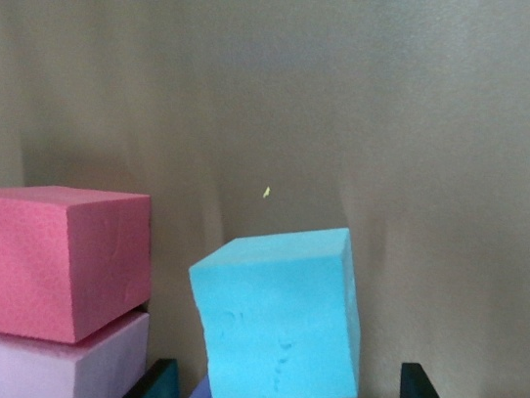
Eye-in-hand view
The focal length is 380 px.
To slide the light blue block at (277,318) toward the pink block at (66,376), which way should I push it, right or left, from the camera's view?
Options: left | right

left

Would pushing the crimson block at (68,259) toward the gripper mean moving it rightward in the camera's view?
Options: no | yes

yes

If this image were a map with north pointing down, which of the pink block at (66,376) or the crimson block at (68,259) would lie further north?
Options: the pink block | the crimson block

the pink block

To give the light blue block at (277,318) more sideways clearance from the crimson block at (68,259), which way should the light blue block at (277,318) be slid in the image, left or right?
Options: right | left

right

